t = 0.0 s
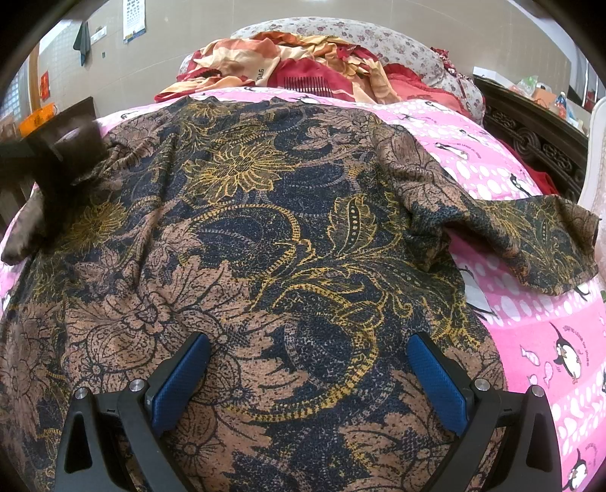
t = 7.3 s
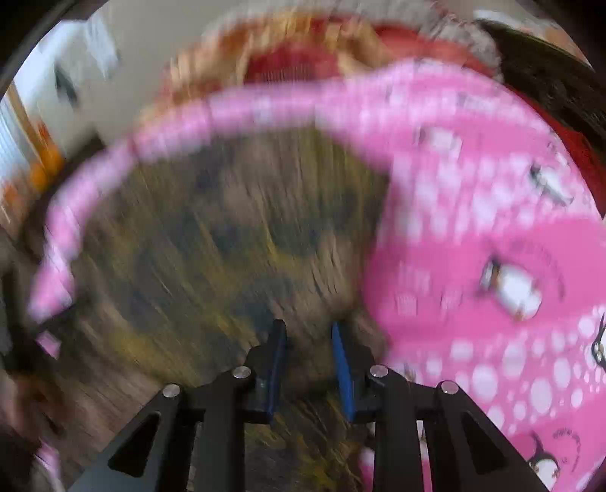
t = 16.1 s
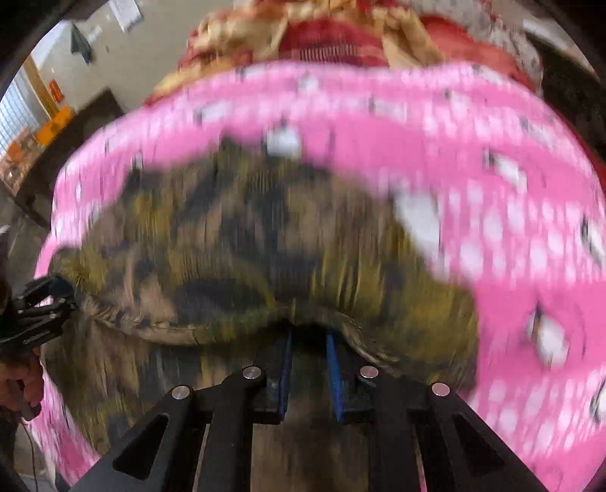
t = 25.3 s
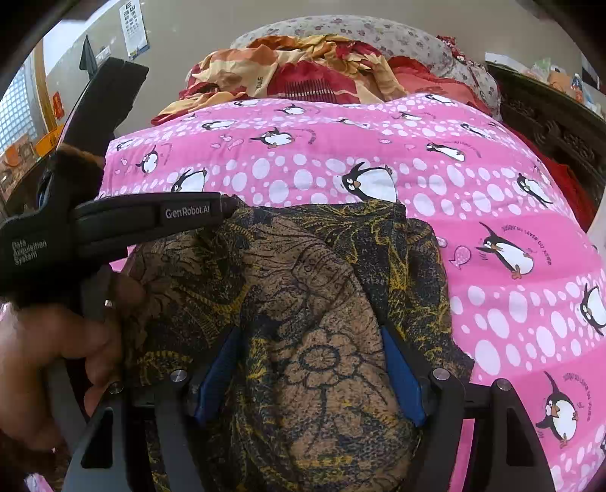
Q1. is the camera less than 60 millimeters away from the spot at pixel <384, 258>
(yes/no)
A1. No

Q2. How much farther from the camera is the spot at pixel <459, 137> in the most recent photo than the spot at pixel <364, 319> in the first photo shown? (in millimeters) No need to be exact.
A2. 105 millimeters

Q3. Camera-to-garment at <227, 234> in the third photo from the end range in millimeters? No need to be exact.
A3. About 138 millimeters

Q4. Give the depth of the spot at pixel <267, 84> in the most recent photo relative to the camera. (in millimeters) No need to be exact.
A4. About 527 millimeters

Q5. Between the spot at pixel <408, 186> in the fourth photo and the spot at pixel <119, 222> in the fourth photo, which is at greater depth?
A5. The spot at pixel <408, 186> in the fourth photo

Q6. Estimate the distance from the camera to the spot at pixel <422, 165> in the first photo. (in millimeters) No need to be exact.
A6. About 142 millimeters

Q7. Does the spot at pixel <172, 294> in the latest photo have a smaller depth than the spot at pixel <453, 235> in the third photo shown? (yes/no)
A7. Yes

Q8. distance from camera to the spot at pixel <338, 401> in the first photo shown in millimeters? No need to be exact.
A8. About 86 millimeters

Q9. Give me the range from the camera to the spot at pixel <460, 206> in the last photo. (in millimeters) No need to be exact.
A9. About 173 millimeters

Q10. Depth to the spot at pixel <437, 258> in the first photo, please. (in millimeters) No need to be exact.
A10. About 138 millimeters

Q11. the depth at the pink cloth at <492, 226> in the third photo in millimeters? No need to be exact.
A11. About 131 millimeters

